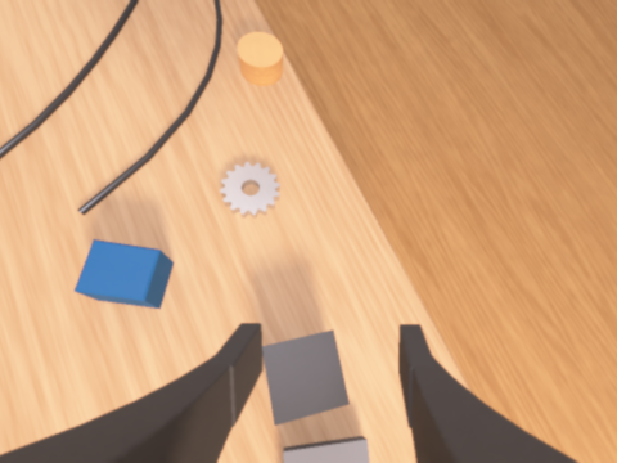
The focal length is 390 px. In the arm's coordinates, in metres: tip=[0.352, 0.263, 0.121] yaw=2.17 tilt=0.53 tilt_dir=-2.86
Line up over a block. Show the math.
Block: pixel (304, 377)
Spot straight below the gripper: (311, 358)
Offset right in the picture ≈ -0.004 m
Offset up in the picture ≈ -0.009 m
Picture right, in the arm's axes = (cos(yaw), sin(yaw)) = (cos(2.17), sin(2.17)) = (-0.564, 0.826)
Picture up, in the arm's axes = (-sin(yaw), cos(yaw)) = (-0.826, -0.564)
Move = offset right × picture right + offset up × picture up = -0.004 × (-0.564, 0.826) + (-0.009) × (-0.826, -0.564) = (0.010, 0.002) m
New position = tip + move = (0.352, 0.263) + (0.010, 0.002) = (0.362, 0.265) m
Distance to move = √(0.010² + 0.002²) = 0.010 m
Lined up before the move (within 0.02 m)? 0.010 < 0.02, so yes
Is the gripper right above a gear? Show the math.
Gear: pixel (255, 201)
Spot straight below the gripper: (311, 358)
Offset right in the picture ≈ -0.043 m
Offset up in the picture ≈ 0.107 m
Picture right, in the arm's axes = (cos(yaw), sin(yaw)) = (cos(2.17), sin(2.17)) = (-0.564, 0.826)
Picture up, in the arm's axes = (-sin(yaw), cos(yaw)) = (-0.826, -0.564)
Move = offset right × picture right + offset up × picture up = -0.043 × (-0.564, 0.826) + 0.107 × (-0.826, -0.564) = (-0.064, -0.096) m
New position = tip + move = (0.352, 0.263) + (-0.064, -0.096) = (0.288, 0.167) m
Distance to move = √((-0.064)² + (-0.096)²) = 0.115 m
Lined up (within 0.02 m)? 0.115 ≥ 0.02, so no
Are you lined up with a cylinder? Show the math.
Cylinder: pixel (260, 58)
Spot straight below the gripper: (311, 358)
Offset right in the picture ≈ -0.050 m
Offset up in the picture ≈ 0.222 m
Picture right, in the arm's axes = (cos(yaw), sin(yaw)) = (cos(2.17), sin(2.17)) = (-0.564, 0.826)
Picture up, in the arm's axes = (-sin(yaw), cos(yaw)) = (-0.826, -0.564)
Move = offset right × picture right + offset up × picture up = -0.050 × (-0.564, 0.826) + 0.222 × (-0.826, -0.564) = (-0.155, -0.167) m
New position = tip + move = (0.352, 0.263) + (-0.155, -0.167) = (0.197, 0.096) m
Distance to move = √((-0.155)² + (-0.167)²) = 0.228 m
Lined up (within 0.02 m)? 0.228 ≥ 0.02, so no
